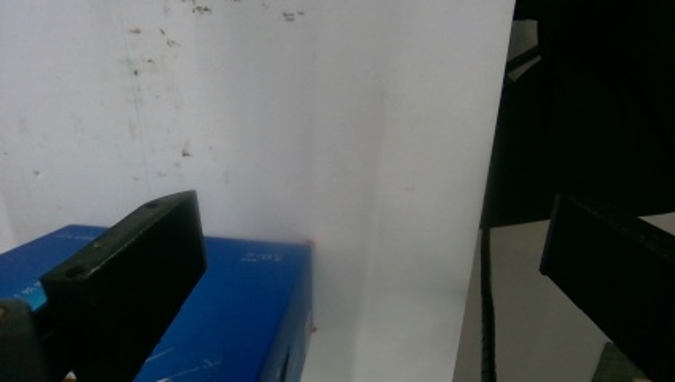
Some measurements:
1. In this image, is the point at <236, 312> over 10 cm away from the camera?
Yes
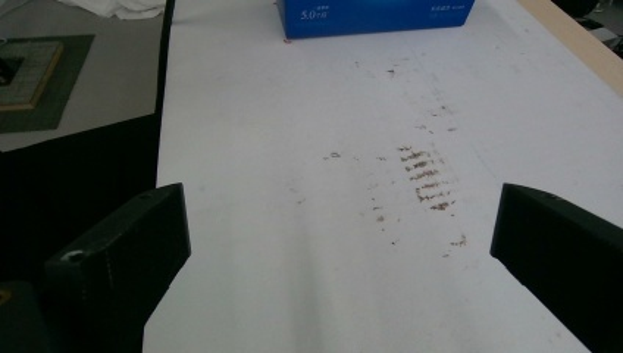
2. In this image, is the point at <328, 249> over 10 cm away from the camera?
Yes
